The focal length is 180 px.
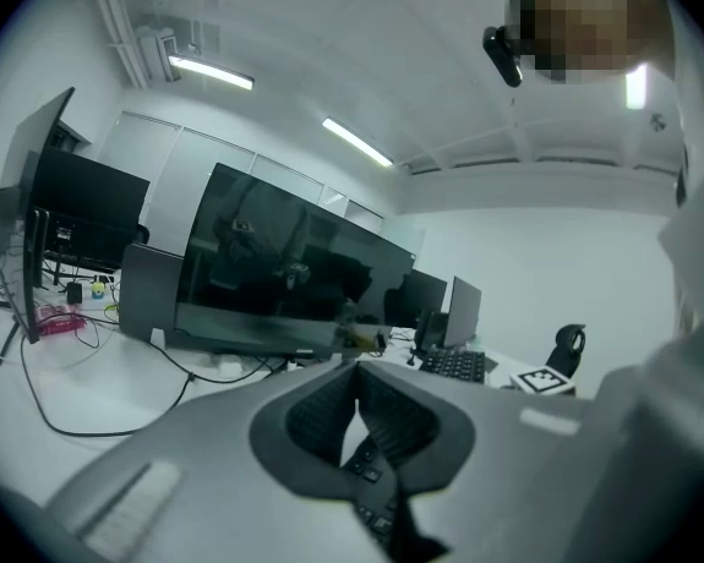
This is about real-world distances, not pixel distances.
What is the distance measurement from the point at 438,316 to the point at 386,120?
3043 millimetres

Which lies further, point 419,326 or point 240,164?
point 240,164

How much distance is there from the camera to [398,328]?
120.9cm

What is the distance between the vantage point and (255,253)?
34.7 cm

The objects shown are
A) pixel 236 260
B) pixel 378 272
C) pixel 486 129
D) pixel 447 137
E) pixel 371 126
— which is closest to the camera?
pixel 236 260

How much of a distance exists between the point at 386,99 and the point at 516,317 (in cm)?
340.0

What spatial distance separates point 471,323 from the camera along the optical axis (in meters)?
1.17

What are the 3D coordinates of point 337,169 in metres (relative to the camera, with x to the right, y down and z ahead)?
(-0.260, -1.974, 2.911)

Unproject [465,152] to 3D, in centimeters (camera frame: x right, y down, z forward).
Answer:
(201.6, -224.7, 250.0)

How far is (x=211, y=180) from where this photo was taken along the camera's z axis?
26.8 centimetres

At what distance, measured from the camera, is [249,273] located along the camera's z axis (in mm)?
349

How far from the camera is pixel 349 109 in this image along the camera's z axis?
2.22 meters

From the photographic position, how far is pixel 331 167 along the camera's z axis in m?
2.84

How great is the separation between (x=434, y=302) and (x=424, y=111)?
2692 millimetres

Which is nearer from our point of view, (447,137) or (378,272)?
(378,272)

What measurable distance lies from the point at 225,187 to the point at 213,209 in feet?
0.16

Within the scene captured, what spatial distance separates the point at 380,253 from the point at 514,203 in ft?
9.68

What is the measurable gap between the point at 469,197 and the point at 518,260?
135.2cm

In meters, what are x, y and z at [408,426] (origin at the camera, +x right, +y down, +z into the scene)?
(0.024, 0.062, 0.066)

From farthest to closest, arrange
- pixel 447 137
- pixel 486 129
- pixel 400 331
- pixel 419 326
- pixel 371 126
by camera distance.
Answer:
1. pixel 371 126
2. pixel 447 137
3. pixel 486 129
4. pixel 400 331
5. pixel 419 326

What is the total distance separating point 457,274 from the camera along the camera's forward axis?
252.6cm

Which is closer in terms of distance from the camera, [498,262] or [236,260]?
[236,260]

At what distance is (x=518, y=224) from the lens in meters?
1.98
